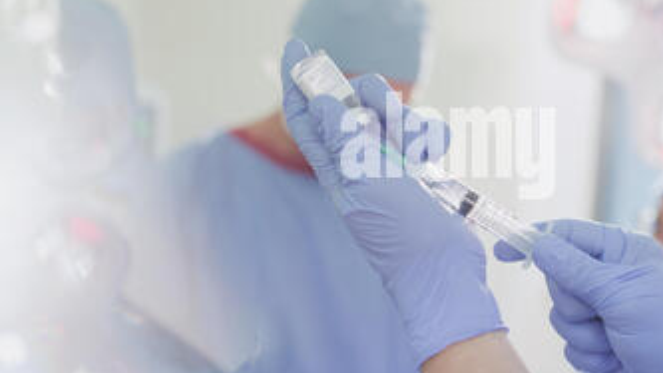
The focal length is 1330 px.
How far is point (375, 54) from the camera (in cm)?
140.0
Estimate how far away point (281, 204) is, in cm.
158.1
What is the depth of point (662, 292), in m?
1.03
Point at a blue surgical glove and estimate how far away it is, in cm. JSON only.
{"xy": [397, 212], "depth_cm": 98.7}
